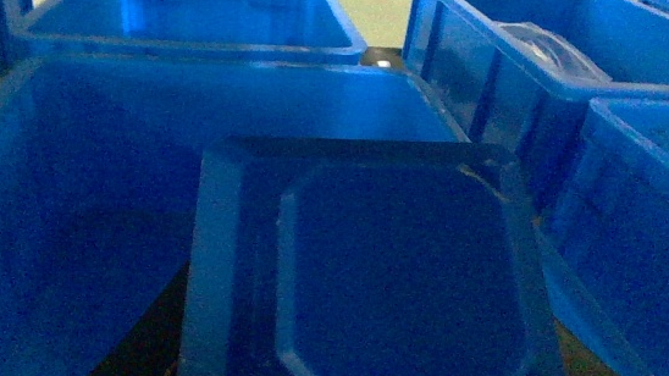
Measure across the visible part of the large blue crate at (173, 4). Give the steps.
Physical size ≈ 31.9 cm
Edges: (44, 2), (341, 8)
Size in the image = sqrt((341 - 44)^2 + (8 - 2)^2) = 297 px
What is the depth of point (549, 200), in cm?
47.4
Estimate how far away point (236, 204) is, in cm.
6.3
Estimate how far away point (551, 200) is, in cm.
47.1
